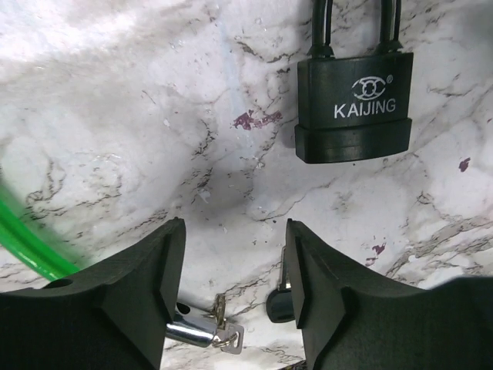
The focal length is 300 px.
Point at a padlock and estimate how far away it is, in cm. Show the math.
Position in the image: (353, 99)
Endpoints: (298, 79), (410, 83)
Apparent size = √((410 - 298)² + (83 - 79)²) = 112 px
True size ≈ 5.4 cm
Depth = focal length · true size / apparent size = 300 · 5.4 / 112 = 14.5 cm
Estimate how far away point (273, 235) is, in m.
0.192
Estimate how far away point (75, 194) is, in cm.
15.6
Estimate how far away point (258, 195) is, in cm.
17.8
